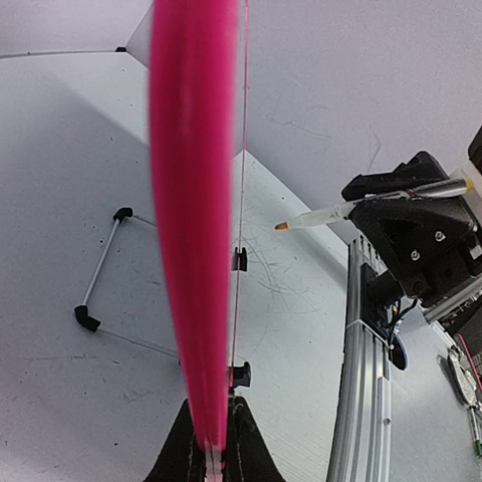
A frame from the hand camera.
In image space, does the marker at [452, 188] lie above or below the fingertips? above
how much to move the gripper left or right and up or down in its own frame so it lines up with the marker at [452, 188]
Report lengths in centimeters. right 14.6 / up 3.7
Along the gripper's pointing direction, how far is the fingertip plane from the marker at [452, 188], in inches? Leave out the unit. 4.4
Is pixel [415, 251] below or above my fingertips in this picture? above
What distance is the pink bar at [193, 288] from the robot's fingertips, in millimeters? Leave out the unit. 69
